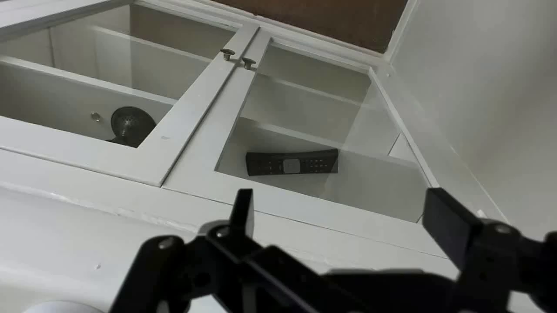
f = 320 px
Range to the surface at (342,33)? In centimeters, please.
approx. 111.5 centimetres
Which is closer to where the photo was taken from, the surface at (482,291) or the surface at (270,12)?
the surface at (482,291)
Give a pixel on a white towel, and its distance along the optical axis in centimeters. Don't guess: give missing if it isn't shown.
missing
